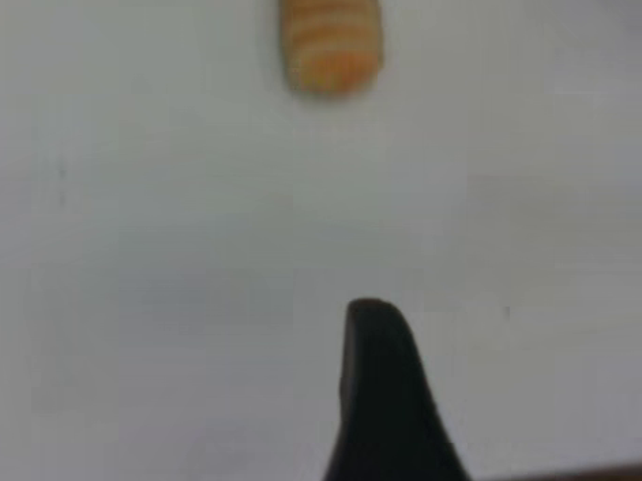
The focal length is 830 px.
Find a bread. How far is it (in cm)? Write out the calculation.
Location: (331, 15)
Opposite edges: (281, 0), (376, 0)
Apparent size = 376 - 281 = 95 px
Real size ≈ 6.2 cm
Distance from the camera = focal length × real size / apparent size = 830 × 6.2 / 95 = 54.2 cm
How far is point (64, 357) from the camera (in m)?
0.46
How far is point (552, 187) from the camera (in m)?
0.51
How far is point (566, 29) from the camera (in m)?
0.57
